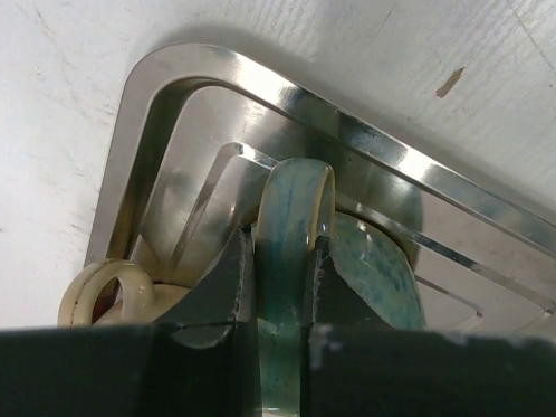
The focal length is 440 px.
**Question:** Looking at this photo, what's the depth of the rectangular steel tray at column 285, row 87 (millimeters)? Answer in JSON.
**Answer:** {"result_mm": 150}

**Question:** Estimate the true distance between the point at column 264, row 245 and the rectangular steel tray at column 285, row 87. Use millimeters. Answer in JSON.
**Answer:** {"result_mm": 58}

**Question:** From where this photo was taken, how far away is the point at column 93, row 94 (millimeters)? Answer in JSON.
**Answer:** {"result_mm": 180}

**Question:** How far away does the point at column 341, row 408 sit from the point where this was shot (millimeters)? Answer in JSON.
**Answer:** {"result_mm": 31}

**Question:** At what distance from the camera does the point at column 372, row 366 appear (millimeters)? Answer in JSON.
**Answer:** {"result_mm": 33}

